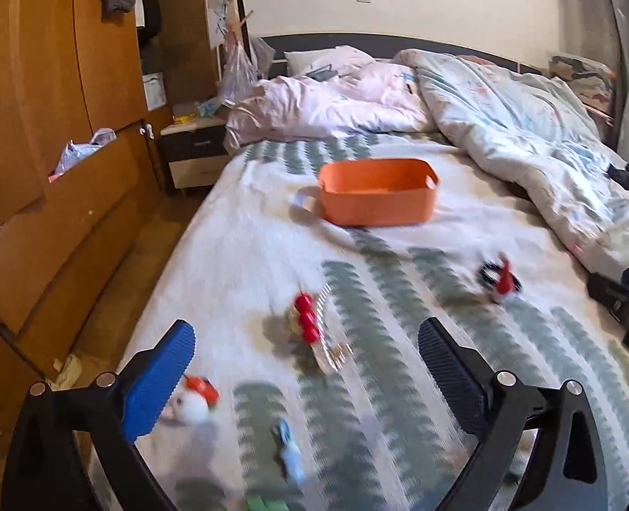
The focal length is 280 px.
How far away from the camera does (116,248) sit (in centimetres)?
90.2

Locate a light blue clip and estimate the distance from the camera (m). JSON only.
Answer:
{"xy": [290, 448], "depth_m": 0.189}

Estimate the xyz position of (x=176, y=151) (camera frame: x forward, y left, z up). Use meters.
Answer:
(1.335, 0.754, 0.566)

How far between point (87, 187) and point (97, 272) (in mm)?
309

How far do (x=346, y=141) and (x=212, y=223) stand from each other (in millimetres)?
506

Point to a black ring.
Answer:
(499, 278)

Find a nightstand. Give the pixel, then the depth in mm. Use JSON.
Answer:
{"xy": [195, 150], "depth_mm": 1332}

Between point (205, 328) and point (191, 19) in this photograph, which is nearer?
point (205, 328)

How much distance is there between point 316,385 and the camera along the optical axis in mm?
248

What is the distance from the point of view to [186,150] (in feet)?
4.355

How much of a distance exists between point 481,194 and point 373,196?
30.3cm

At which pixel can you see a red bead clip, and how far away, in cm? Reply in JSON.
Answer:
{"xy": [306, 317], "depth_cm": 26.3}

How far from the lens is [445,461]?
0.172m

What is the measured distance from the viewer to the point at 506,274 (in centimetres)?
28.1

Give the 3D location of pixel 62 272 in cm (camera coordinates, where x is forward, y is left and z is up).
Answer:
(58.7, 74.8, -6.3)

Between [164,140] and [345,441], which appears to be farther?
[164,140]

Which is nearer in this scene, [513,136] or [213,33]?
[513,136]

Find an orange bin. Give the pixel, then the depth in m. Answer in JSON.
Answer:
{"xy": [376, 197], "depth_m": 0.404}

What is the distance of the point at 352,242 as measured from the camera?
0.406 m

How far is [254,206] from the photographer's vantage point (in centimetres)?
50.5

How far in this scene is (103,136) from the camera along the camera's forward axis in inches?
31.57

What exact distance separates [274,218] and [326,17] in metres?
1.446

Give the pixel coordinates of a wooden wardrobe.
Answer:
[27, 127]
